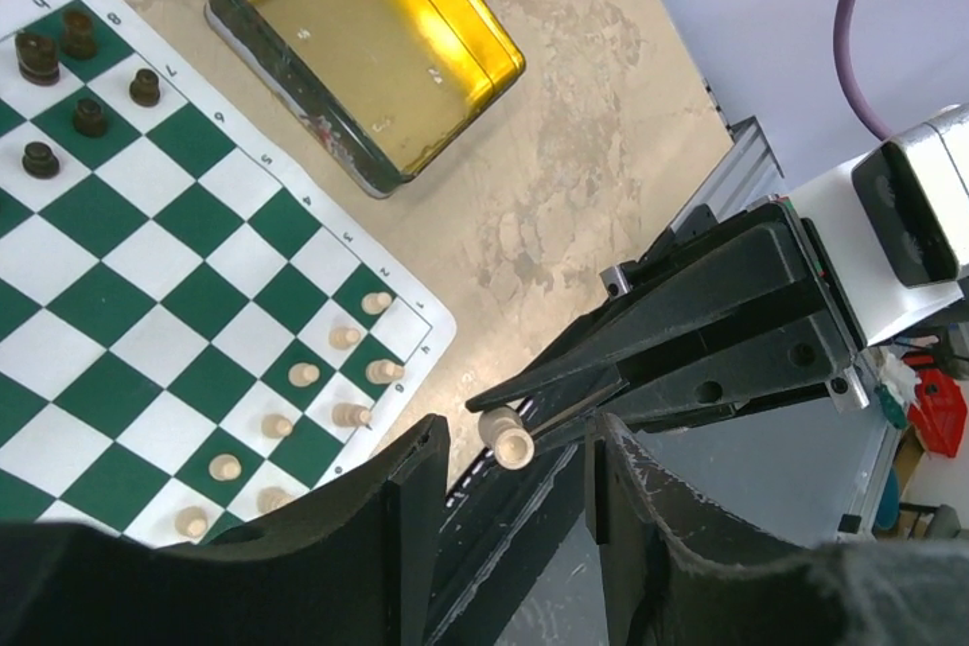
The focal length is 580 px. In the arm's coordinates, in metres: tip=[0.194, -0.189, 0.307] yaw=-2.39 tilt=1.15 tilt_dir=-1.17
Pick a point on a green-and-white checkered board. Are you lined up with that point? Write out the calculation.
Green-and-white checkered board: at (175, 265)
Going straight down, the gripper lands at: (265, 437)
Offset right in the image: about -0.064 m
Offset up in the image: about 0.103 m
Image right, in the arm's axes = (cos(yaw), sin(yaw)) = (cos(-2.39), sin(-2.39)) = (-0.731, -0.683)
Image up, in the arm's axes = (-sin(yaw), cos(yaw)) = (0.683, -0.731)
Move = offset right * image right + offset up * image up = -0.064 * (-0.731, -0.683) + 0.103 * (0.683, -0.731) = (0.117, -0.032) m
New position = tip + move = (0.194, -0.189) + (0.117, -0.032) = (0.311, -0.221) m
Distance to move = sqrt(0.117^2 + (-0.032)^2) = 0.121 m
Lined up (within 0.02 m)? 0.121 >= 0.02, so no
